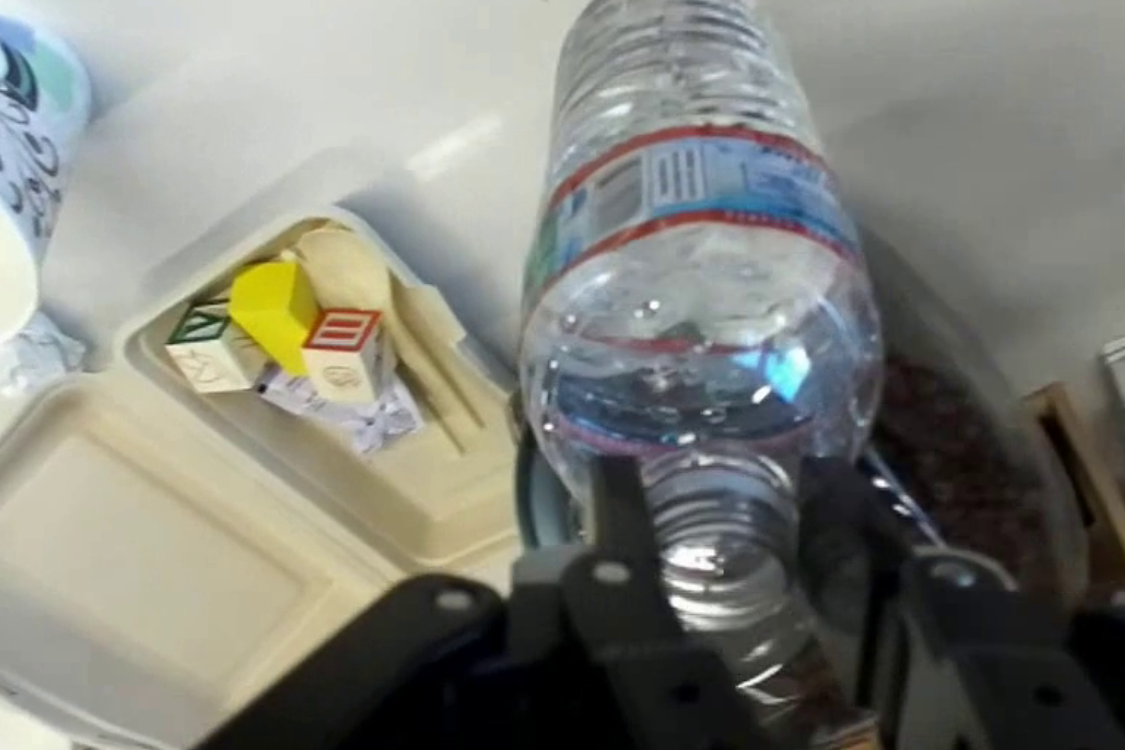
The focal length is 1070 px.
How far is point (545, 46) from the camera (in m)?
0.409
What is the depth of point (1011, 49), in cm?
40.7
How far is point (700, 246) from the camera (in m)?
0.184
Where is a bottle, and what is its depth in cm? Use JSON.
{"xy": [697, 340], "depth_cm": 18.0}
